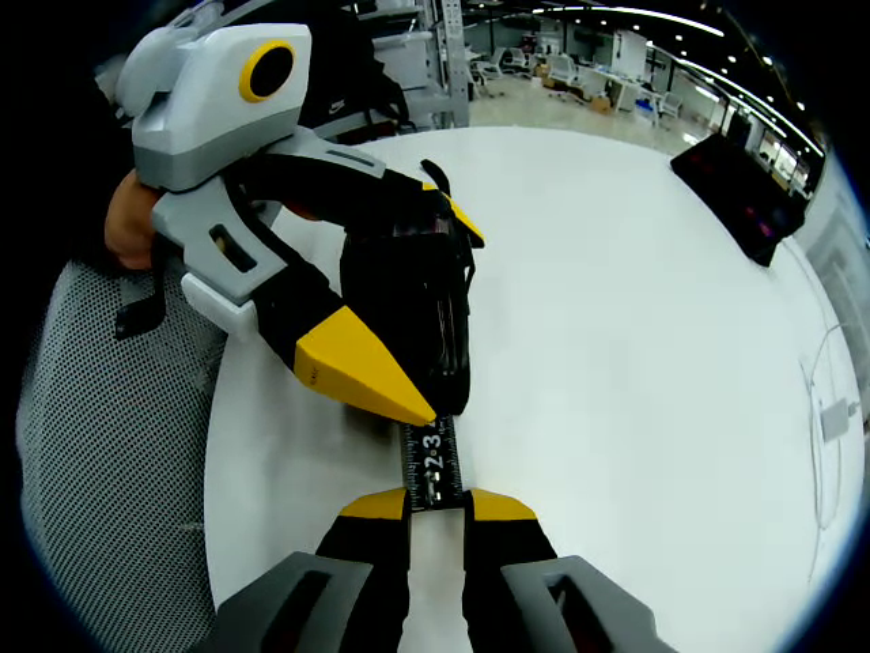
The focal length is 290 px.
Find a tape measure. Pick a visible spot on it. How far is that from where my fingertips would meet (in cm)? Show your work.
Where the fingertips would meet: at (444, 477), depth ≈ 12.5 cm
Tape measure: at (430, 456), depth ≈ 11.2 cm
Forward = object depth − fingertip depth = 11.2 − 12.5 = -1.3 cm
Right of the fingertips ≈ -0.6 cm
Down from the fingertips ≈ -1.7 cm
Total distance = √(forward² + right² + down²) = √((-1.3)² + (-0.6)² + (-1.7)²) = 2.2 cm
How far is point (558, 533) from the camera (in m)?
0.110
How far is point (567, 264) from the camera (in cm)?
18.7
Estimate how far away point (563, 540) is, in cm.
10.8
